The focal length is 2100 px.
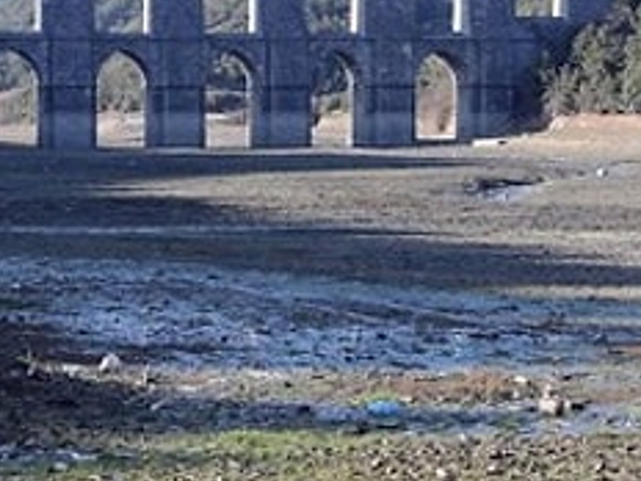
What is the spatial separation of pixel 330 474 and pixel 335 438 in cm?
124

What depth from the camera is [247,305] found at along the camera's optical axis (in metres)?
20.0

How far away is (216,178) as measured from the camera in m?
47.8

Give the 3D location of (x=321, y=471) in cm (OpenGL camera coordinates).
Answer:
(1, -121, -1105)

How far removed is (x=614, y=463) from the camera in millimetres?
11556

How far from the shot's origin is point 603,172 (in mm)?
50127

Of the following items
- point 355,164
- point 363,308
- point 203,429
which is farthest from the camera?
point 355,164

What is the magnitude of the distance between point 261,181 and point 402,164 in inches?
458

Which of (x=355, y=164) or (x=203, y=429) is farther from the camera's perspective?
(x=355, y=164)

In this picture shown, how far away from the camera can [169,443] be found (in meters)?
11.9

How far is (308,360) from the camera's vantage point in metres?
16.0

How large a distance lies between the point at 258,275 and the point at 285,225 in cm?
814

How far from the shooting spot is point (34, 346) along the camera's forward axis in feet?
53.5

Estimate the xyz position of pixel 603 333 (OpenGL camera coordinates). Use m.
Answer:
(2.36, -0.78, -18.02)

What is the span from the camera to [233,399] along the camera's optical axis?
45.3ft

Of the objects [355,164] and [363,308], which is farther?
[355,164]

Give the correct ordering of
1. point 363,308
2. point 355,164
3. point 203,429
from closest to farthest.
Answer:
point 203,429 < point 363,308 < point 355,164

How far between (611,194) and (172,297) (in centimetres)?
2052

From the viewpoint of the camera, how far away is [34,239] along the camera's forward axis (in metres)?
28.0

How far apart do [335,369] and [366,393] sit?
4.63 feet

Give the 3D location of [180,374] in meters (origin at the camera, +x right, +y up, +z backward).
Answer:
(-0.99, -0.96, -15.01)

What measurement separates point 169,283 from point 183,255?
351 centimetres
